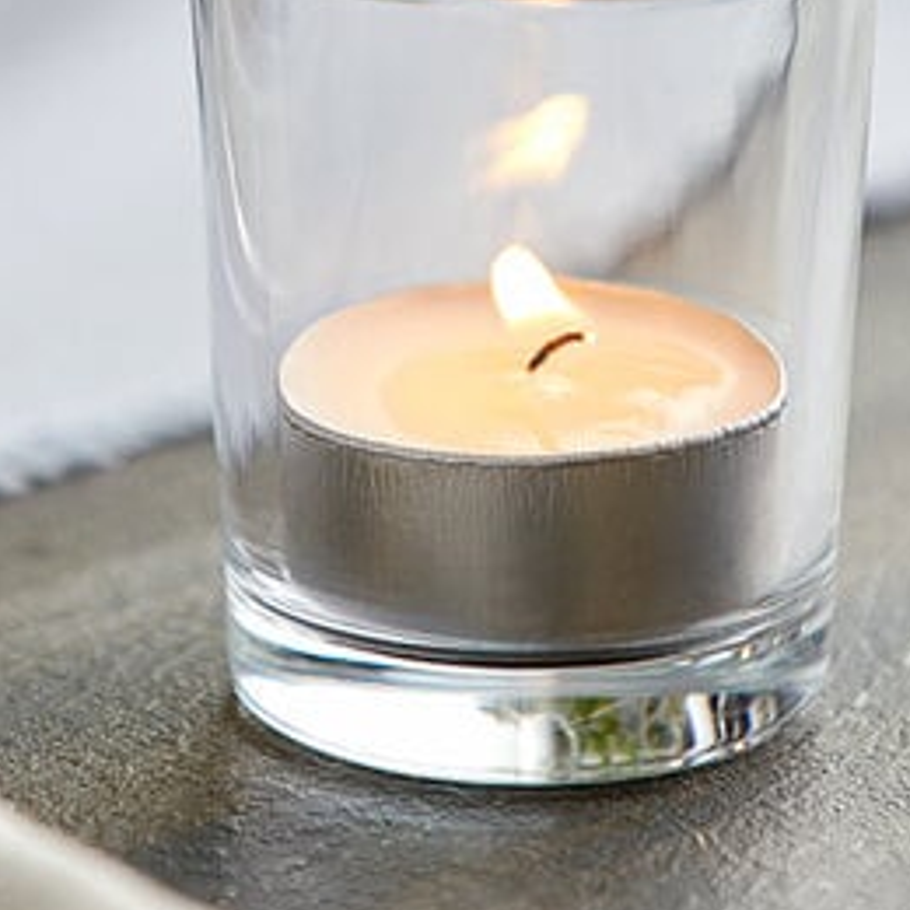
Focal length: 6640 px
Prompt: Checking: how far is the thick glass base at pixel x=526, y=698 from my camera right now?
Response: 17.1 in.

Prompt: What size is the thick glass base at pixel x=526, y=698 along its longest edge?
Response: 1.5 in.

